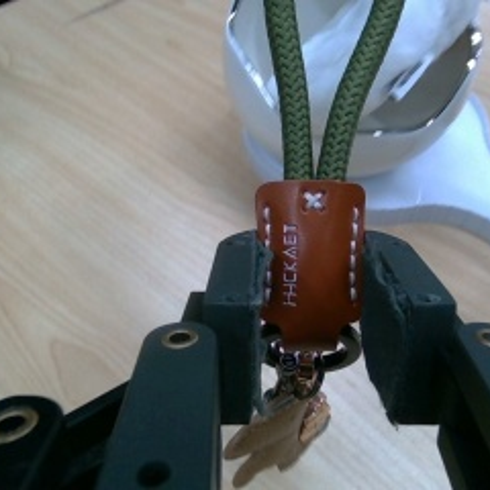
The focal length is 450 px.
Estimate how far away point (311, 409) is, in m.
0.10
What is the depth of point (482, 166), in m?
0.28
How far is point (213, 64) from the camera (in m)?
0.36
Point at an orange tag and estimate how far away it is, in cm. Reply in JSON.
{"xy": [309, 209], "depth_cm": 9.2}
